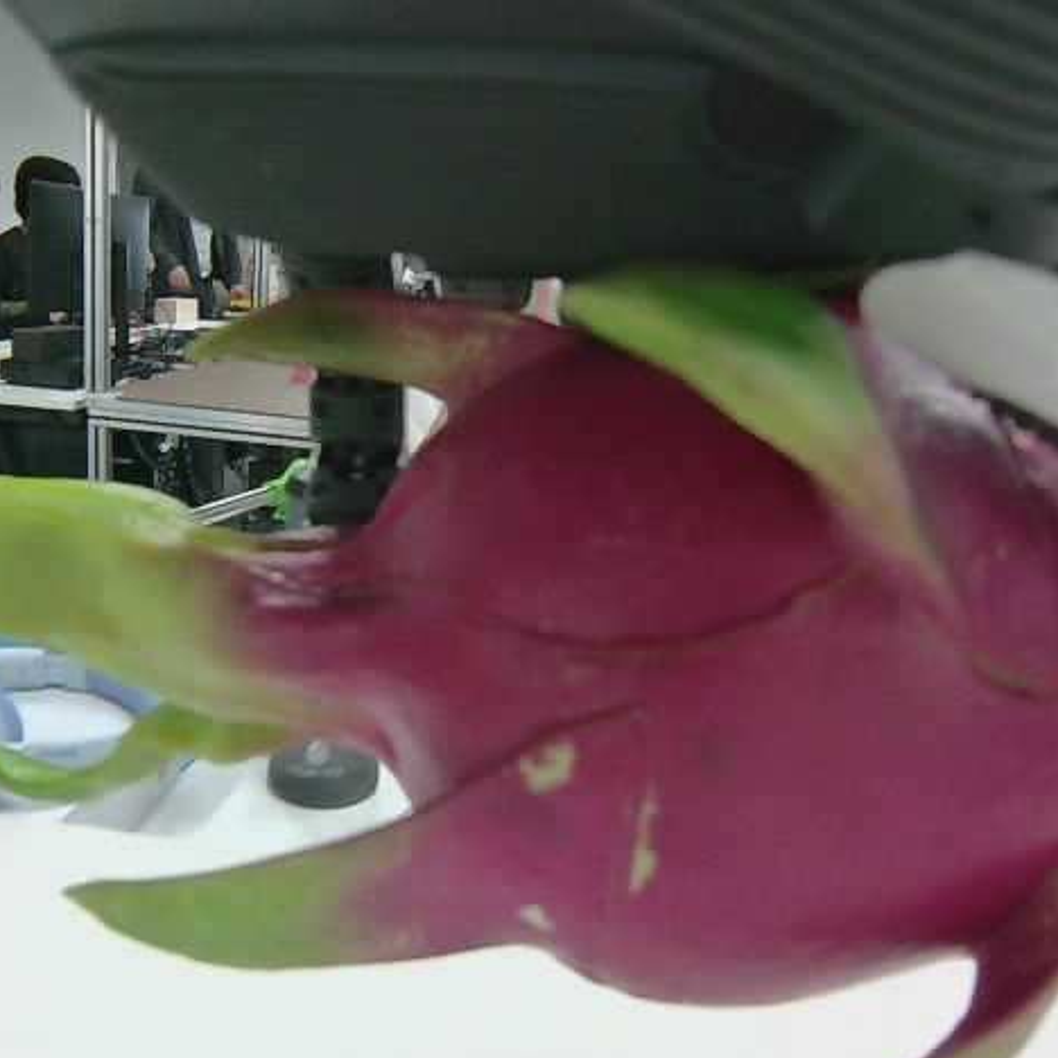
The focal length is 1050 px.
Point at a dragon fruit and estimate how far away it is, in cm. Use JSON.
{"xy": [767, 679], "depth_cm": 10.0}
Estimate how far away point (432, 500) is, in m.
0.110
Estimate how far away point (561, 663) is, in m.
0.103
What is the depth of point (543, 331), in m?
0.109
